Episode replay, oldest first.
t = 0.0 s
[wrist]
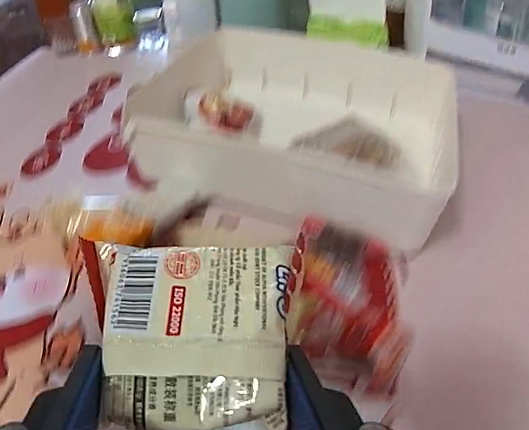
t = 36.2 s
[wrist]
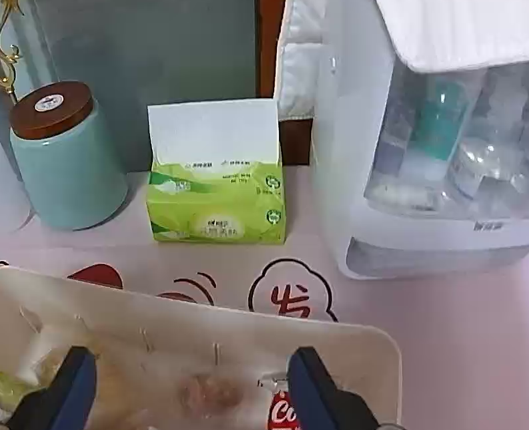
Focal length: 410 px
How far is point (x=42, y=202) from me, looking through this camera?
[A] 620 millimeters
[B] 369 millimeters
B
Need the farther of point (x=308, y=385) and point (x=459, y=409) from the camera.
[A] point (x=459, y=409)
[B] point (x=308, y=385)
A
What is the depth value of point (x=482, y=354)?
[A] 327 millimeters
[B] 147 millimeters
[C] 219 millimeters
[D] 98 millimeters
A
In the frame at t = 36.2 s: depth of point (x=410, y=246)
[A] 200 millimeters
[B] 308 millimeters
B
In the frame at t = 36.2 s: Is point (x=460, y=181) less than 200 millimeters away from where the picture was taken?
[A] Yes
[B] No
B
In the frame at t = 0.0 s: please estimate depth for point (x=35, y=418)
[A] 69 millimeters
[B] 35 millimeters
A
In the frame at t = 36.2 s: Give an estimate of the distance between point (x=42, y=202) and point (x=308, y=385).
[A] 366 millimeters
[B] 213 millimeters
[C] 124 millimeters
A
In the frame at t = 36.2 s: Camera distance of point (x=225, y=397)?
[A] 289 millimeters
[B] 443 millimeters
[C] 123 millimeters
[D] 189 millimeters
A
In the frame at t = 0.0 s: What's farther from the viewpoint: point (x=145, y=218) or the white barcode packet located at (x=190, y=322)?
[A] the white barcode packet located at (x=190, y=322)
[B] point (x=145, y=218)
B
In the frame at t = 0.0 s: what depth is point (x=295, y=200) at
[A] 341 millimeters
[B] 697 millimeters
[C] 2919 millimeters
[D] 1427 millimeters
A
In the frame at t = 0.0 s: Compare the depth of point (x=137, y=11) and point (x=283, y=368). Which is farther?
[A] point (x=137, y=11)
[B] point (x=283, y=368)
A
